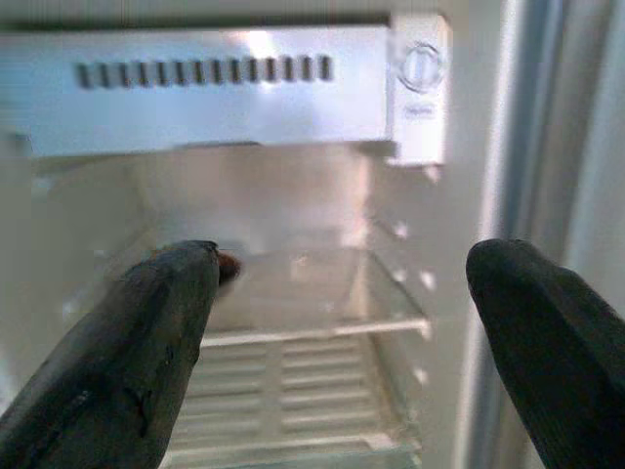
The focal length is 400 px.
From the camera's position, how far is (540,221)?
23.7 centimetres

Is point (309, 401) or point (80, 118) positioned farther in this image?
point (309, 401)

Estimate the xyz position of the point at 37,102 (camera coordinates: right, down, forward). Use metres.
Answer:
(-0.184, -0.085, 0.263)

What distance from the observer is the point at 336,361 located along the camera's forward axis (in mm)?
567

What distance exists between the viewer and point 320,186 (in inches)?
22.22

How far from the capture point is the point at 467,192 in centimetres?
28.0

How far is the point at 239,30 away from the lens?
25.9 centimetres

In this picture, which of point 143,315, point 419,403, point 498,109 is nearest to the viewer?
point 143,315

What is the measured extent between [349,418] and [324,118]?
36.9 centimetres

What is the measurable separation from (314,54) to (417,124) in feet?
0.295

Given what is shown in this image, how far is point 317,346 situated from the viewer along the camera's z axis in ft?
1.949

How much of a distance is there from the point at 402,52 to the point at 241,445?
17.20 inches

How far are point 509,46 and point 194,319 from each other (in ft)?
0.743

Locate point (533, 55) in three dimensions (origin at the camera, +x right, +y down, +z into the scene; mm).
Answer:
(121, -95, 215)

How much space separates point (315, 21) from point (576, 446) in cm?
26.9

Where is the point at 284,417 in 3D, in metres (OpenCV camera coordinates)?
(-0.034, 0.233, 0.483)

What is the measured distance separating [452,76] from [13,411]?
0.970ft

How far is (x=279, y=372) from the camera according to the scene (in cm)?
55.0

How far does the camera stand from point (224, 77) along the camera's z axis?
0.880ft

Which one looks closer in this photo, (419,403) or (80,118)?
(80,118)

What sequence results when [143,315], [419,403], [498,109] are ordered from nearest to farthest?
[143,315]
[498,109]
[419,403]

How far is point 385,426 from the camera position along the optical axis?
466 millimetres
